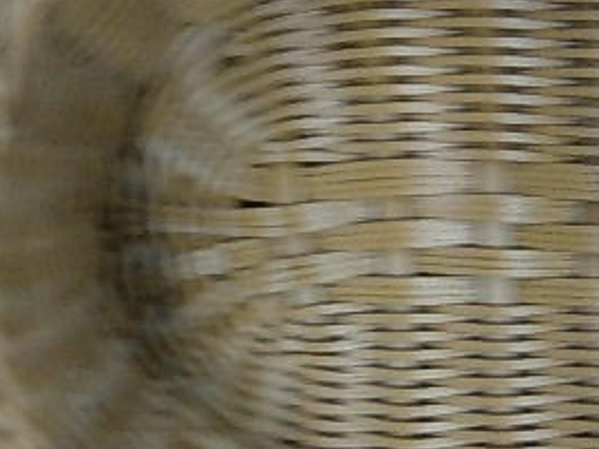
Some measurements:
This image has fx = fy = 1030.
Along the camera's viewing axis, point column 36, row 169 is 10.4 inches out.
Point column 562, row 118 lies at roughly 12.2 inches from the camera.
As for point column 509, row 266 and point column 9, row 317, the farther away is point column 509, row 266.
The range from the camera to point column 405, row 173 is 12.0 inches.
The z-distance from the camera to point column 569, row 436 is 12.2 inches.
The camera sees point column 82, row 244 at a depth of 11.3 inches.
